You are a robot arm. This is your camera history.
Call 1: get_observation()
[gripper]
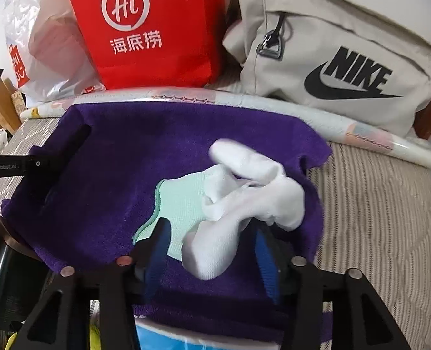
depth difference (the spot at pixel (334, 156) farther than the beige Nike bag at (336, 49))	0.050 metres
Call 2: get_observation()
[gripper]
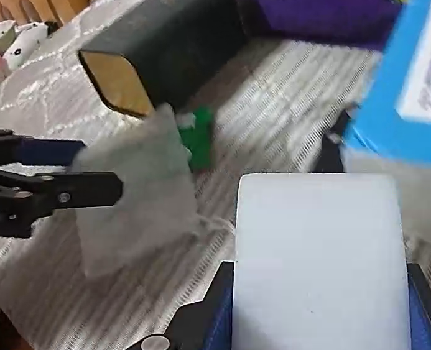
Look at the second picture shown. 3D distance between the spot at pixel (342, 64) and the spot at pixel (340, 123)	0.066 metres
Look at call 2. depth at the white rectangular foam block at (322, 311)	0.091 metres
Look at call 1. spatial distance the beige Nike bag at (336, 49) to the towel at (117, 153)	0.291 metres
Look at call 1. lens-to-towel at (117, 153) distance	0.224 metres
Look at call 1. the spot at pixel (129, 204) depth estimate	0.185 metres
